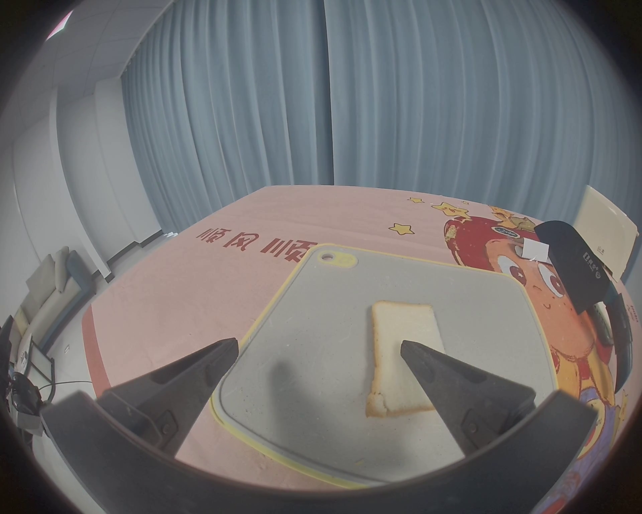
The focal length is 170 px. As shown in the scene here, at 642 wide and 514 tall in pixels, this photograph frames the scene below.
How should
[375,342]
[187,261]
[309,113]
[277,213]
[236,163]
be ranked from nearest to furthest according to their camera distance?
[375,342] → [187,261] → [277,213] → [309,113] → [236,163]

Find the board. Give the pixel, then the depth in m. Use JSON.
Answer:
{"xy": [467, 301], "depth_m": 0.125}

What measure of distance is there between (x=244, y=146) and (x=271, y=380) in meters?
1.33

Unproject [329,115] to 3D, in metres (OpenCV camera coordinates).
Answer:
(0.045, -0.715, 0.728)

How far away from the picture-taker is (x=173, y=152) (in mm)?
1236

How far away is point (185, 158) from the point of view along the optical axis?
122.1cm

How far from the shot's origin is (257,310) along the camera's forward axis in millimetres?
144

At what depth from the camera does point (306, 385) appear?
0.301ft

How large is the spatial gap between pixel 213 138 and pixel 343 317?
154.6 cm

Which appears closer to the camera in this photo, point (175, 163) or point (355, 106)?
point (355, 106)

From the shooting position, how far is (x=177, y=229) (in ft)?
6.62

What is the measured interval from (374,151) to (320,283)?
860 millimetres

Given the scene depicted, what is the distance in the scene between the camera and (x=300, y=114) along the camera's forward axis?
0.76 metres

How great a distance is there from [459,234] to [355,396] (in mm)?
258

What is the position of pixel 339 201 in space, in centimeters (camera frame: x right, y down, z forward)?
(3.8, -11.4, 34.7)

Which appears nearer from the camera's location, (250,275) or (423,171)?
(250,275)

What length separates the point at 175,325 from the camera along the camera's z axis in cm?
13.1

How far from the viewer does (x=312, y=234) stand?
0.798 ft
